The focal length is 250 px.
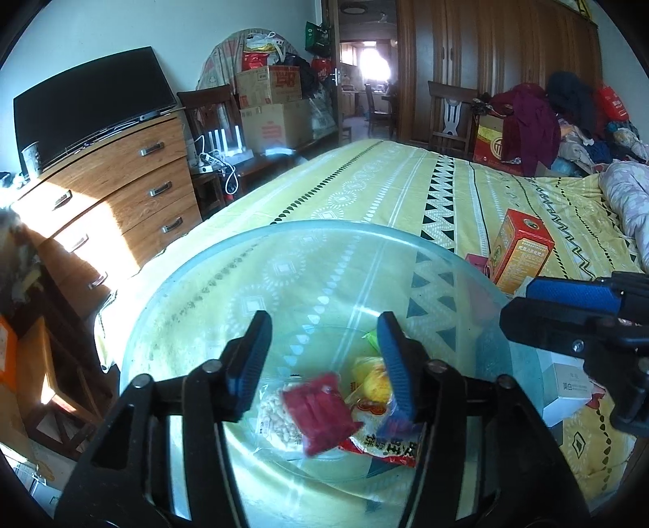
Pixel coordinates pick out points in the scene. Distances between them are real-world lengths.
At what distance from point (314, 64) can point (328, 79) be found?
484 millimetres

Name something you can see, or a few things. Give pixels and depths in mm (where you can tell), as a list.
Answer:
- wooden dresser (114, 195): 662 mm
- red-orange box (521, 254): 272 mm
- peanut packet (278, 418): 197 mm
- large clear glass bowl (195, 293)
- blurred red packet (319, 412)
- red-and-white rice cracker packet (381, 431): 191 mm

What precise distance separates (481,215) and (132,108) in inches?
55.26

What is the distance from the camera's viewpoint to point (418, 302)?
1.057ft

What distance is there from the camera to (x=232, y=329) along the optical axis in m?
0.304

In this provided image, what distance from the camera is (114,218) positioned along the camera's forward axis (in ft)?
2.265

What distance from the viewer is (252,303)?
34.2 centimetres

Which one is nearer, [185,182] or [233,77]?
[185,182]

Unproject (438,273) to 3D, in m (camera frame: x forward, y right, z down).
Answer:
(0.275, 0.142, 0.018)

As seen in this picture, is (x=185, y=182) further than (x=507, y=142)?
No

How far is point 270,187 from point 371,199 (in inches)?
11.15

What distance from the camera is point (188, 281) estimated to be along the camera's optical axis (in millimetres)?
221

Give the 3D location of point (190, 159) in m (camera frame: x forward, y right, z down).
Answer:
(1.135, -0.701, -0.536)

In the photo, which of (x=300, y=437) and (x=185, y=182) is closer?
(x=300, y=437)

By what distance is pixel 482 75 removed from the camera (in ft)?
3.955

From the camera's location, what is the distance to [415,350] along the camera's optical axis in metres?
0.084

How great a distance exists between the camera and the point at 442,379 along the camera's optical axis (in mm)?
65

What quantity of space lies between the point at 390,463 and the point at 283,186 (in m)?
0.669
